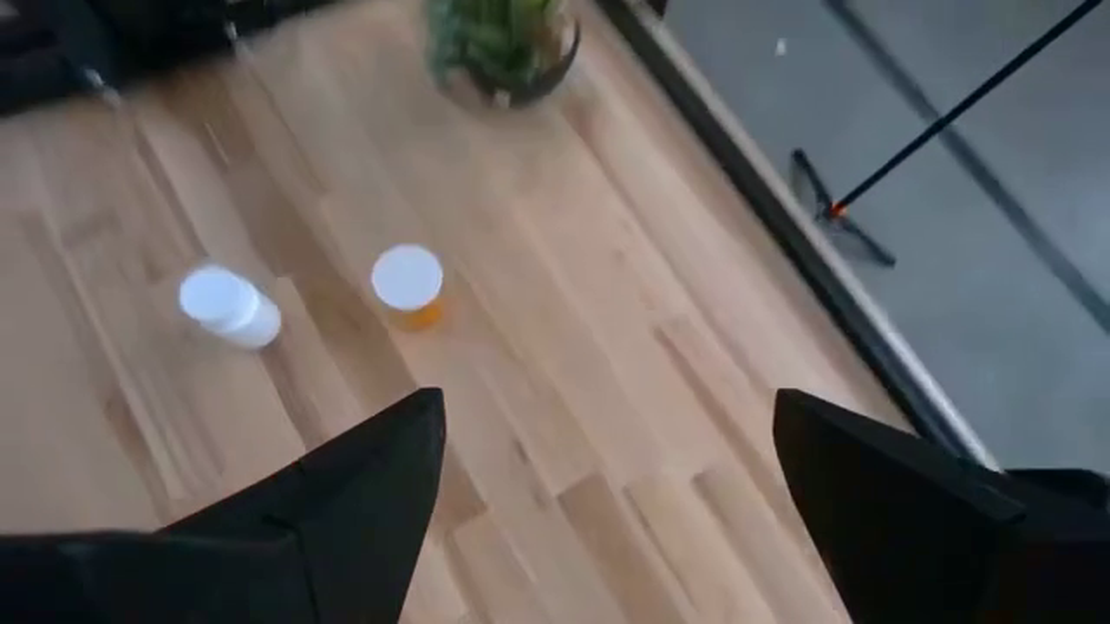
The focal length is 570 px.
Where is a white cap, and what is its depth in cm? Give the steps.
Position in the image: (406, 276)
Edges: (372, 278), (443, 278)
Size in pixels = 443 - 372 = 71 px
Physical size ≈ 4.6 cm
Distance from the camera = focal length · physical size / size in pixels = 570 · 4.6 / 71 = 36.9 cm
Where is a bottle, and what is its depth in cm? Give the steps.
Position in the image: (221, 300)
Edges: (184, 281), (277, 332)
Size in pixels = √((277 - 184)² + (332 - 281)²) = 106 px
Physical size ≈ 7.0 cm
Distance from the camera = focal length · physical size / size in pixels = 570 · 7.0 / 106 = 37.6 cm
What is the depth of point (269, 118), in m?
0.47
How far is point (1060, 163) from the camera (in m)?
1.67
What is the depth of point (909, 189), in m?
1.58
